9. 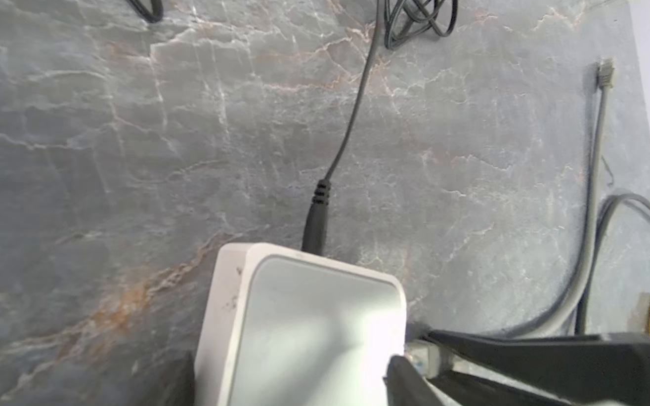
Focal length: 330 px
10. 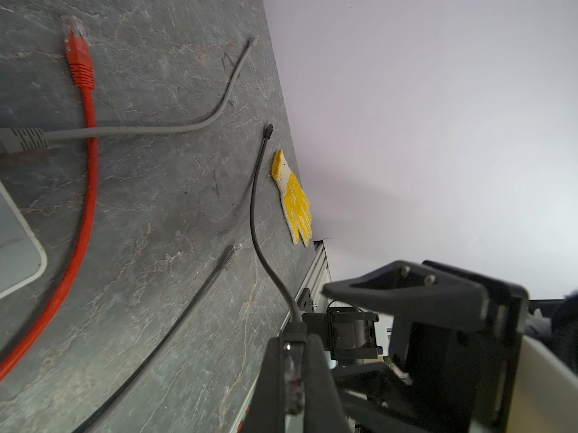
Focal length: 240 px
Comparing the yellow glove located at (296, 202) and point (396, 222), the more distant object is point (396, 222).
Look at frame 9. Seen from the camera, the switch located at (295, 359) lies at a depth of 3.6 inches.
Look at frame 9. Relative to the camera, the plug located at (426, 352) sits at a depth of 6.2 inches.
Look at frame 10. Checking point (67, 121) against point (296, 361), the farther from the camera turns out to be point (67, 121).
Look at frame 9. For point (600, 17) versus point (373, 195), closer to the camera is point (373, 195).
